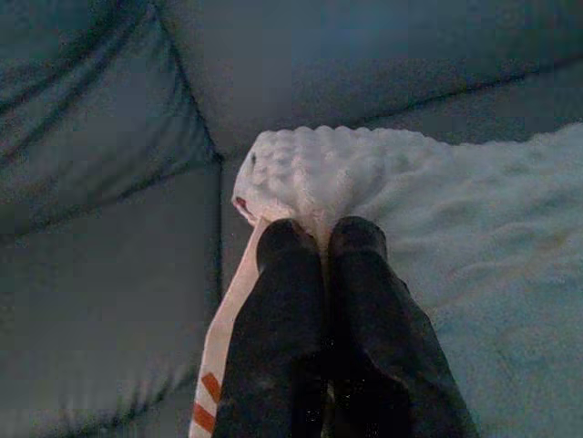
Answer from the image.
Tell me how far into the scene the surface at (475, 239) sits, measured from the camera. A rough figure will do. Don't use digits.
Eleven centimetres.
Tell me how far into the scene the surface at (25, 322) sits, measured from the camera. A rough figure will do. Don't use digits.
Thirty-seven centimetres.
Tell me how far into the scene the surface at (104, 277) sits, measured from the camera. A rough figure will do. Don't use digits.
Thirty-eight centimetres.
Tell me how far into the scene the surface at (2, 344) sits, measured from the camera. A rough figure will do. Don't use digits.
Thirty-six centimetres.
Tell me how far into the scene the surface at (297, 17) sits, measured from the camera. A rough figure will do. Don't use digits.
Thirty-eight centimetres.
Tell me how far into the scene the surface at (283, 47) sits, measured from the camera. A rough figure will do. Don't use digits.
Forty centimetres.
